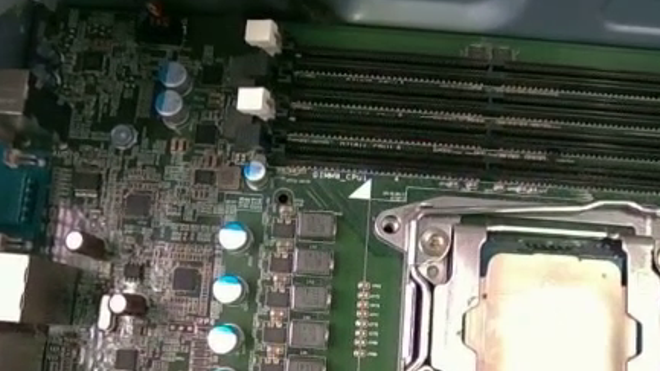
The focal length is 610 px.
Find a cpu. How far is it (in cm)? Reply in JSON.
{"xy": [552, 327], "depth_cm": 17.0}
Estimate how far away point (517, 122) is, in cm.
18.4
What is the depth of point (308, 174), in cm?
18.3
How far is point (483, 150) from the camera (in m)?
0.184
